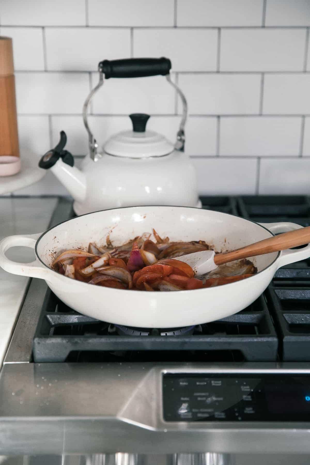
- the kettle lid at (138, 141) to the black kettle handle grip at (135, 68) straight line: 4.4 inches
- range to the red onion slice at (73, 255): 42.5 inches
- camera range to the sliced tomato at (224, 280): 39.6 inches
- the kettle lid distance from viewpoint: 47.9 inches
- the black kettle handle grip camera range: 47.0 inches
